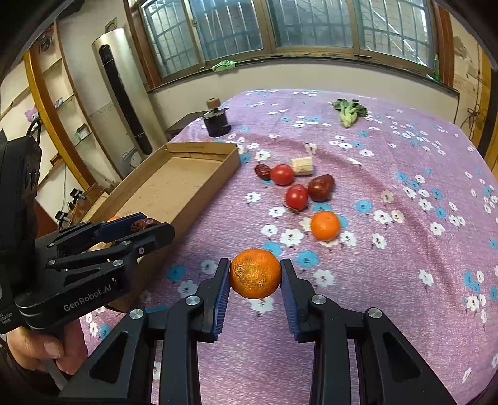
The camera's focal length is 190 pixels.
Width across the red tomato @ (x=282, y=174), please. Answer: 0.03 meters
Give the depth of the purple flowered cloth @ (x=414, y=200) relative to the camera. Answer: 0.21 meters
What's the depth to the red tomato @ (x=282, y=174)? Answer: 0.26 meters
